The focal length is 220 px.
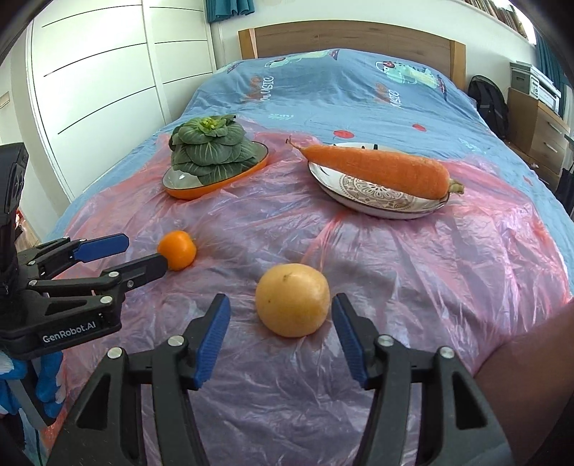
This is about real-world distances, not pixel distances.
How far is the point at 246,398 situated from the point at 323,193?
217mm

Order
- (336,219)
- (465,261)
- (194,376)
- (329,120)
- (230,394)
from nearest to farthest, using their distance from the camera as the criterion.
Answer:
(194,376) < (230,394) < (465,261) < (336,219) < (329,120)

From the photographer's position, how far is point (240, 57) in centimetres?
119.9

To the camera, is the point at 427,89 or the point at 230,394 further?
the point at 427,89

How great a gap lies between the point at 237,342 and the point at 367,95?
884 millimetres

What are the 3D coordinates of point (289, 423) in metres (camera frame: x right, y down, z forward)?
(0.005, 0.105, 0.094)

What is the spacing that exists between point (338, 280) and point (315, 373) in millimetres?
71

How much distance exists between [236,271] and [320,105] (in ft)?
2.130

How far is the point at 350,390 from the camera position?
0.103 metres

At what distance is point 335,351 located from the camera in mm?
122

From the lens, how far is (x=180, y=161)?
10.54 inches

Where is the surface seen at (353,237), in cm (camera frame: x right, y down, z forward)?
(6.4, -0.3, 18.7)

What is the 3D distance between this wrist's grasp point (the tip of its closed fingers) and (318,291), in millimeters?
23

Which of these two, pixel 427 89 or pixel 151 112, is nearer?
pixel 427 89

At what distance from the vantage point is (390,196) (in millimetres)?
227

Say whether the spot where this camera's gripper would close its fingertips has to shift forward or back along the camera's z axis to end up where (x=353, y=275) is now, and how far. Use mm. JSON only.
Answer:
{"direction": "forward", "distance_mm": 29}

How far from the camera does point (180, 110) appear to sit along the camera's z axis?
3.642ft

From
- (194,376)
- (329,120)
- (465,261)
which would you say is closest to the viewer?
(194,376)

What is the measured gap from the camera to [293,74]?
0.734 metres

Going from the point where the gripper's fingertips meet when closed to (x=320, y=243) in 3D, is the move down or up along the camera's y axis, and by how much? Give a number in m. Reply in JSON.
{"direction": "up", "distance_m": 0.034}

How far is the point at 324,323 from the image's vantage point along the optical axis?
5.45 inches

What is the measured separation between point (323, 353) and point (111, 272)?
140 mm

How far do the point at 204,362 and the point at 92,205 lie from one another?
0.394 meters

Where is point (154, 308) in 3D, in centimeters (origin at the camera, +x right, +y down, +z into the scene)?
(-10.9, 5.9, 16.3)

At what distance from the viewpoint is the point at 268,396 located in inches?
4.27

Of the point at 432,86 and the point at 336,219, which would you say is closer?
the point at 336,219

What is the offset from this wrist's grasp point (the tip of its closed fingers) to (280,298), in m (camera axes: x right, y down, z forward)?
(-0.002, -0.002, 0.000)
